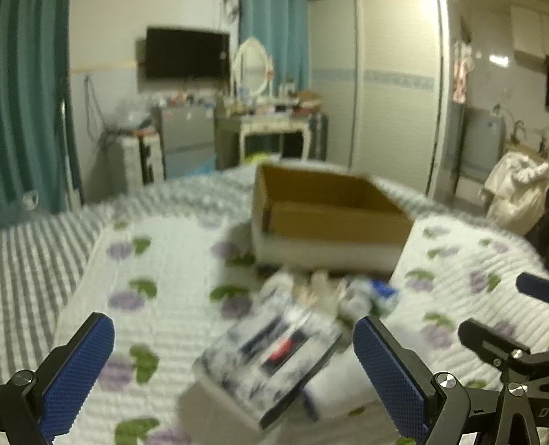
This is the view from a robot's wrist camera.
wardrobe position in the image = (395, 87)
pixel (73, 124) ↔ pixel (37, 256) distance = 1749 mm
flower-print quilt pixel = (168, 276)
